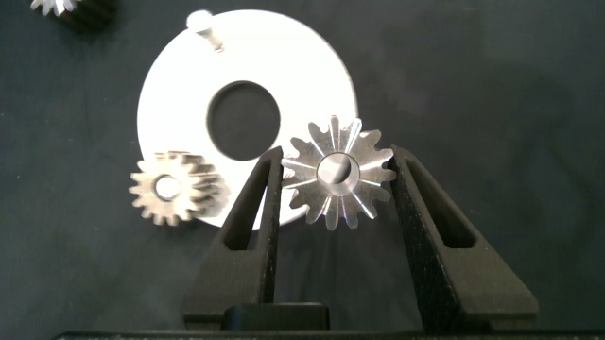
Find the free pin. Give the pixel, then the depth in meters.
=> (201, 24), 0.169 meters
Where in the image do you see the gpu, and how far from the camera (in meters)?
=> not in the image
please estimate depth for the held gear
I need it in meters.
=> 0.114
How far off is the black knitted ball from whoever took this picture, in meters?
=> not found
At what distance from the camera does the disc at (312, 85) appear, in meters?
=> 0.191
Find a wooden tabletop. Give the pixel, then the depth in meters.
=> no wooden tabletop in this image
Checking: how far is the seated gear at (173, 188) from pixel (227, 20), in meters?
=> 0.111
